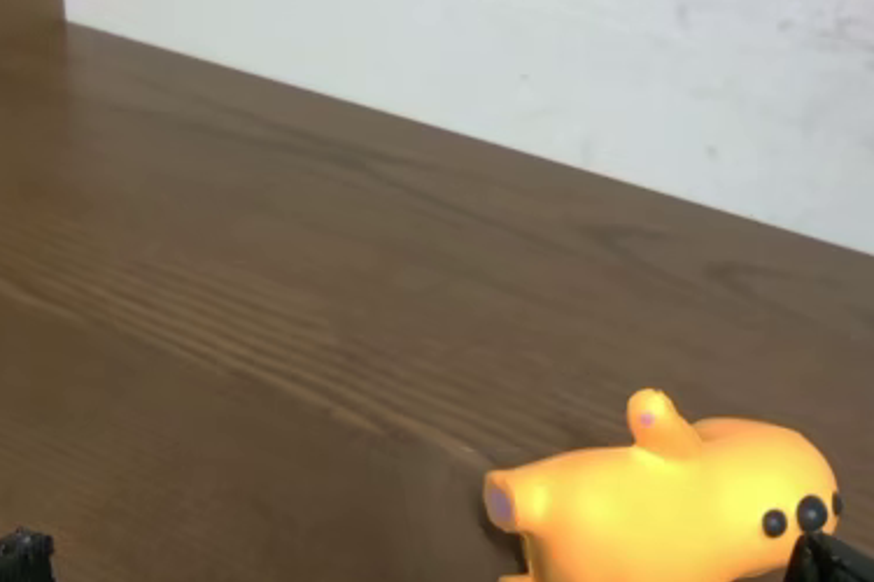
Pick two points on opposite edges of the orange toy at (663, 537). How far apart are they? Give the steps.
Physical size ≈ 10.5 cm
Edges: (485, 480), (769, 572)
Apparent size = sqrt((769 - 485)^2 + (572 - 480)^2) = 299 px
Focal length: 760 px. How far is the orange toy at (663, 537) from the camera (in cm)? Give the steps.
Depth = focal length * physical size / apparent size = 760 * 10.5 / 299 = 26.7 cm
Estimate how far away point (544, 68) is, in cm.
58.2
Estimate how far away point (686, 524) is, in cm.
24.8
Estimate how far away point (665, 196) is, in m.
0.595
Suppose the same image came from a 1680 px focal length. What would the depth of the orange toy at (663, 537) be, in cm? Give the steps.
Depth = focal length * physical size / apparent size = 1680 * 10.5 / 299 = 59.0 cm
